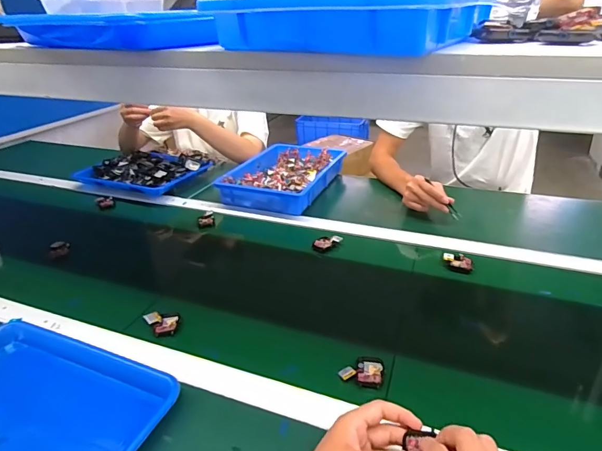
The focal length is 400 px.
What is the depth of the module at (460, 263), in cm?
76.2
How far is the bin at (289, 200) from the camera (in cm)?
112.0
